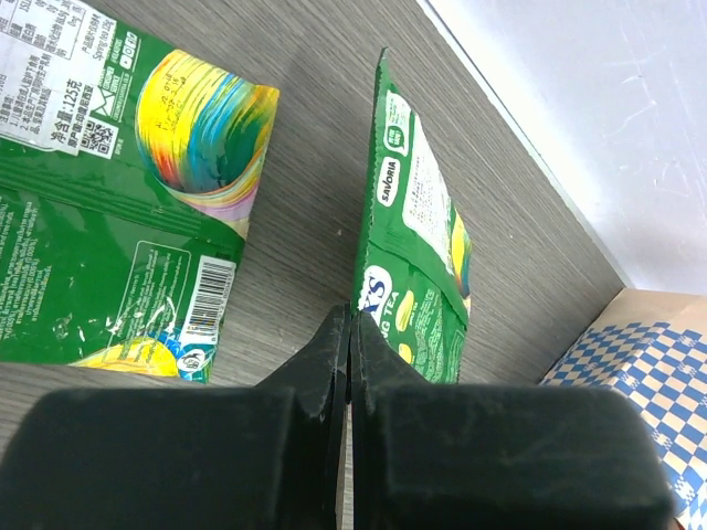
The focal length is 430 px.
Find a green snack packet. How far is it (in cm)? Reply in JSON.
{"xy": [413, 254], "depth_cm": 17.7}
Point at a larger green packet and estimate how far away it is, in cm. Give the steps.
Location: (99, 199)
Edges: (105, 366), (141, 33)
Apparent size = sqrt((141 - 105)^2 + (366 - 33)^2) = 335 px
Actual size: about 12.5 cm
Distance from the camera = focal length * actual size / apparent size = 430 * 12.5 / 335 = 16.0 cm
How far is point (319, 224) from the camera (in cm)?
23.8
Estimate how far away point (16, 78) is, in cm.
13.4
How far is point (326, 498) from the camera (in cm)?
7.0
